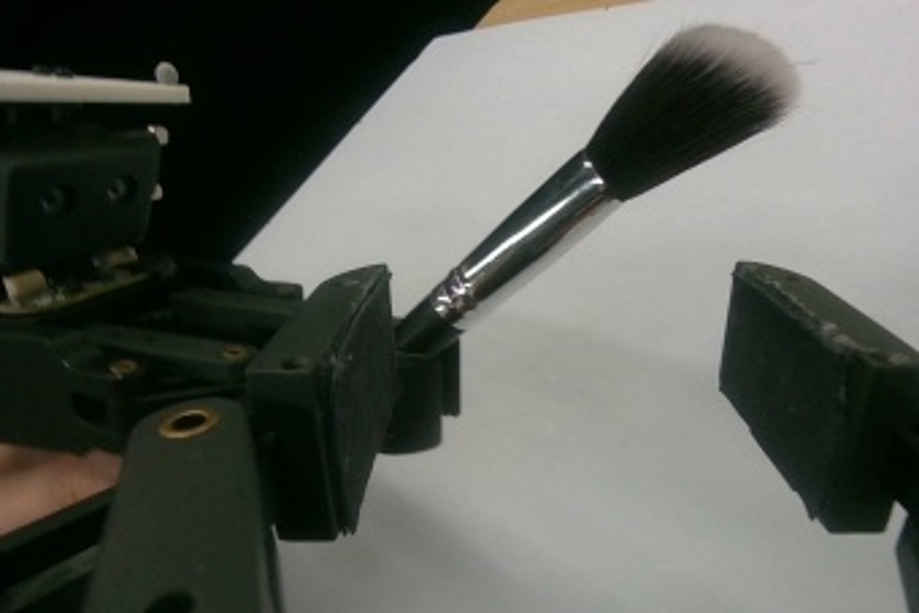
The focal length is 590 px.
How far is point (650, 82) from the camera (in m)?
0.105
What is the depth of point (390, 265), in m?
0.370
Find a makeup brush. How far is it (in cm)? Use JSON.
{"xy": [712, 90], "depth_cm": 10.0}
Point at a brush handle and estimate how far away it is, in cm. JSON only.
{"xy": [560, 211], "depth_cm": 11.7}
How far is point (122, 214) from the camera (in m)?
0.170
